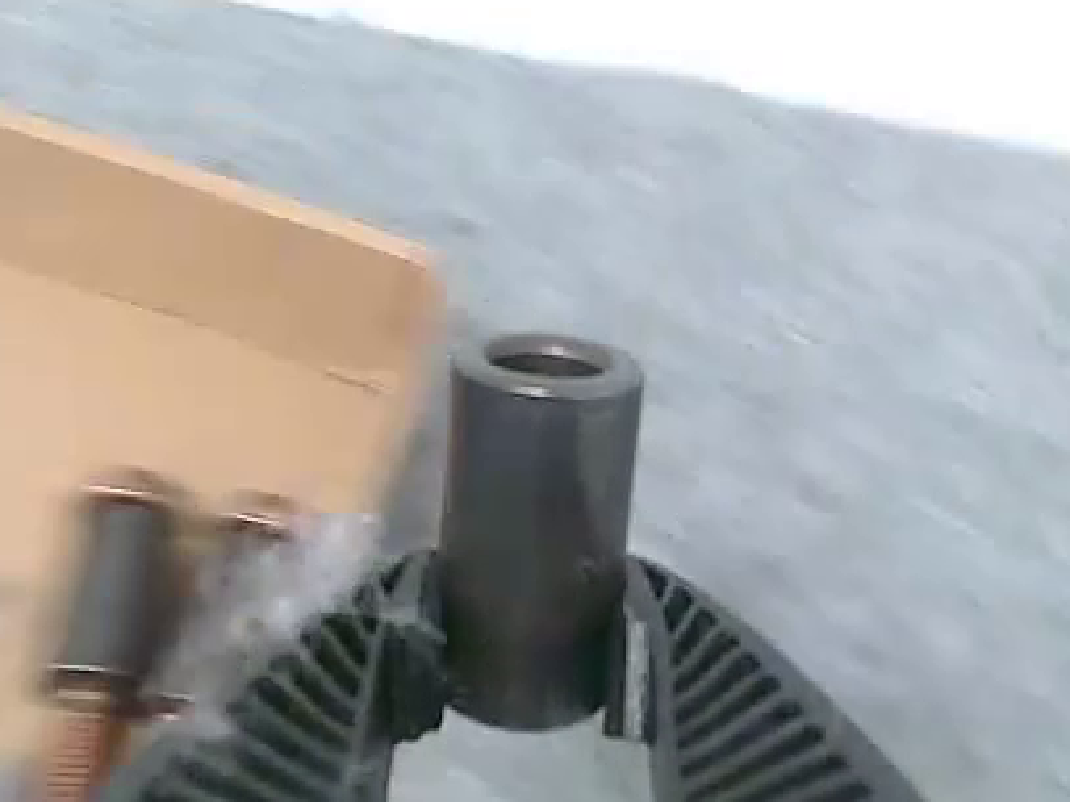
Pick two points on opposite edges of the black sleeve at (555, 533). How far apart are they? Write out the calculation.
Real size ≈ 1.8 cm
Edge pixels: (440, 524), (626, 540)
Size in the image = √((626 - 440)² + (540 - 524)²) = 187 px
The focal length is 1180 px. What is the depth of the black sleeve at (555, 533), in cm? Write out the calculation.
Distance from the camera = focal length × real size / size in the image = 1180 × 1.8 / 187 = 11.4 cm
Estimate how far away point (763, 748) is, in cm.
9.3
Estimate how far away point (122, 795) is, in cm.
8.5
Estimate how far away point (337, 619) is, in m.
0.109
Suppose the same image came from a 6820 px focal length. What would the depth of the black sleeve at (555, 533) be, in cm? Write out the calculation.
Distance from the camera = focal length × real size / size in the image = 6820 × 1.8 / 187 = 65.6 cm
